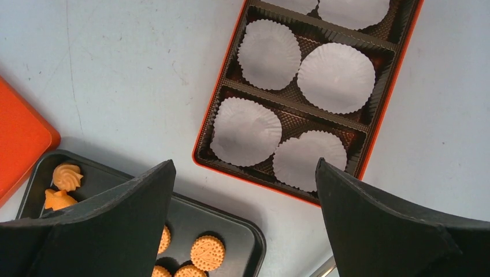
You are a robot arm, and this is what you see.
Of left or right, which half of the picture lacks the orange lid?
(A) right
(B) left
(A) right
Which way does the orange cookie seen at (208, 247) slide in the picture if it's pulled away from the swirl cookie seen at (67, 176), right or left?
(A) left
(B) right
(B) right
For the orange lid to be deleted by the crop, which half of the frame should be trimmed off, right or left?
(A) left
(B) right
(A) left
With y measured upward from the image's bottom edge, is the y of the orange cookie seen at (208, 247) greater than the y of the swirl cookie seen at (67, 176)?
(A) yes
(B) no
(B) no
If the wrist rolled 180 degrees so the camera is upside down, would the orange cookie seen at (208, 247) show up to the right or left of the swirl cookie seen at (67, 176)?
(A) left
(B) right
(A) left
